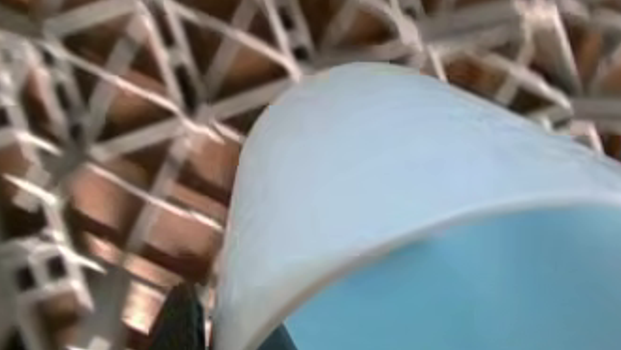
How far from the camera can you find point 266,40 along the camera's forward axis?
257 mm

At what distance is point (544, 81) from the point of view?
282 mm

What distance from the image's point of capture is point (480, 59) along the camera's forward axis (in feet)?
0.90

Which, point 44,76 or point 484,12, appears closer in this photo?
point 44,76

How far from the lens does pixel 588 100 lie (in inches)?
11.28

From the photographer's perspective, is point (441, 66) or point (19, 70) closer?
point (19, 70)

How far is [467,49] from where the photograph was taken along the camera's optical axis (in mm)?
274

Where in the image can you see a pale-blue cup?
(492, 264)

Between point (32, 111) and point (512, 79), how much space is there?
0.676 feet

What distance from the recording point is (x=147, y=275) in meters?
0.26

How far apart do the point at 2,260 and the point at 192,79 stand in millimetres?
110

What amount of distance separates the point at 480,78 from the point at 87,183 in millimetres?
176

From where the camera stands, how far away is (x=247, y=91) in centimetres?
25.9

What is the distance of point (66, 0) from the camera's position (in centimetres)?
23.8

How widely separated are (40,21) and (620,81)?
9.99 inches

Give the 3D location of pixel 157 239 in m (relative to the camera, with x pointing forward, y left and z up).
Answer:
(0.264, 0.067, -0.028)

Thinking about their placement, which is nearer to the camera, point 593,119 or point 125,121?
point 125,121

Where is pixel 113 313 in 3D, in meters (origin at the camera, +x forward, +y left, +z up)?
(0.261, 0.085, -0.060)
